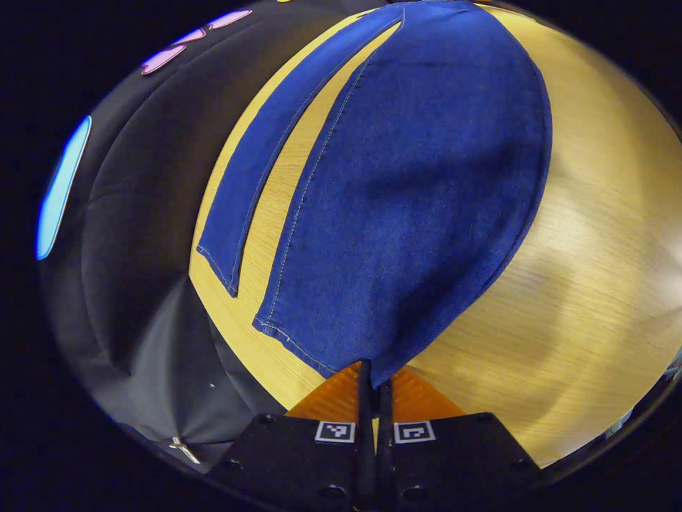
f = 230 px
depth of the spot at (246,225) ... 9 inches.
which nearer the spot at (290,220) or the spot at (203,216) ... The spot at (290,220).
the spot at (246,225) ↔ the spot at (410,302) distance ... 8 inches.
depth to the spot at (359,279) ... 5 inches.
